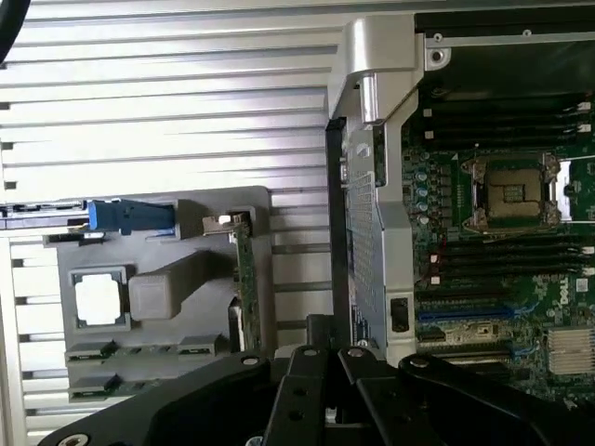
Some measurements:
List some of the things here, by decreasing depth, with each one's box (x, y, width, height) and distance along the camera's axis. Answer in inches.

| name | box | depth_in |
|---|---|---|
| green motherboard | [403, 94, 192, 312] | 14.0 |
| green motherboard | [233, 220, 28, 129] | 12.0 |
| gray plastic block | [129, 251, 80, 70] | 9.1 |

